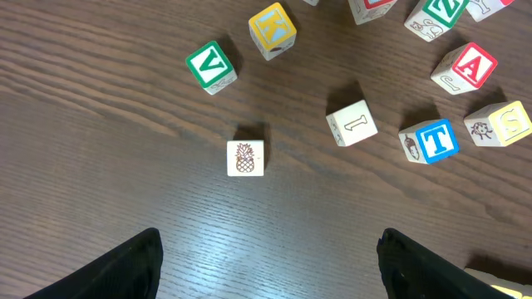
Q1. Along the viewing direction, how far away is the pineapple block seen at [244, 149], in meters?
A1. 0.223 m

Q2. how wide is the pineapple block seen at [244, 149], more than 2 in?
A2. no

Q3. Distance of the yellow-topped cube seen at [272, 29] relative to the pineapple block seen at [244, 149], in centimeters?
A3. 10.1 cm

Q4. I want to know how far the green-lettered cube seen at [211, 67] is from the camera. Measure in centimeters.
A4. 22.0 cm

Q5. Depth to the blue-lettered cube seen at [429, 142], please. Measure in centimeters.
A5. 22.3 cm

